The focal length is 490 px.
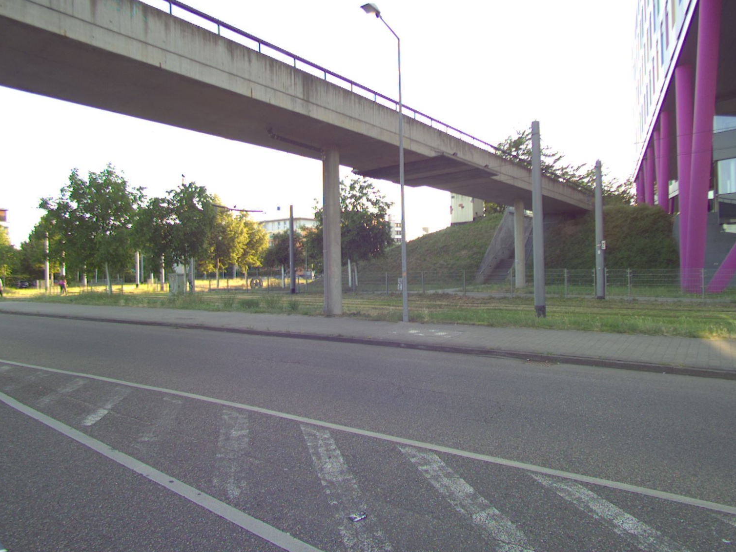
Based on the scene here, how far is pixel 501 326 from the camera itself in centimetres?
1299

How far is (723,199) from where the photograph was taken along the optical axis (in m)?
31.7

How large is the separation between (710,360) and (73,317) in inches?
760

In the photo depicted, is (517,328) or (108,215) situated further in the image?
(108,215)

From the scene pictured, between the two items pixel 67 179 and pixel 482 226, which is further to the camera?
pixel 482 226

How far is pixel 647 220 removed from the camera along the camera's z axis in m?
34.6

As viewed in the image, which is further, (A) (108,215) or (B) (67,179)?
(A) (108,215)

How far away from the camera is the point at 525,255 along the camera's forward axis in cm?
3210

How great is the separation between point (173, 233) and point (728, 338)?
20588 millimetres

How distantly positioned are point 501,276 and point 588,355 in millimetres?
31152

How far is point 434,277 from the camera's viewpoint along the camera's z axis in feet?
131

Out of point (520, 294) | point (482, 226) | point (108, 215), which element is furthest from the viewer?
point (482, 226)

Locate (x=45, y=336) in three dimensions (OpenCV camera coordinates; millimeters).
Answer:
(-8561, 1556, 12528)

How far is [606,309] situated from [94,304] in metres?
23.9

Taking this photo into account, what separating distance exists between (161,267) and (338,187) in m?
11.2

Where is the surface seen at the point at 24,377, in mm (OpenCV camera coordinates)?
(-5083, 1461, 6970)

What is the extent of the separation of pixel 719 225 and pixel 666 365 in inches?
1204

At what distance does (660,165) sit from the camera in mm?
37642

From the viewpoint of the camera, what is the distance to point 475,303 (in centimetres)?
2446

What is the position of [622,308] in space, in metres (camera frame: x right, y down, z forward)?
(10.15, 1.27, 20.07)

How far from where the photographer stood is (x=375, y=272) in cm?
4426

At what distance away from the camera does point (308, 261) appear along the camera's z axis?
1624 inches

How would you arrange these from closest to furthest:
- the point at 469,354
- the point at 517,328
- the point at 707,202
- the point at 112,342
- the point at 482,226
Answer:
the point at 469,354 → the point at 112,342 → the point at 517,328 → the point at 707,202 → the point at 482,226
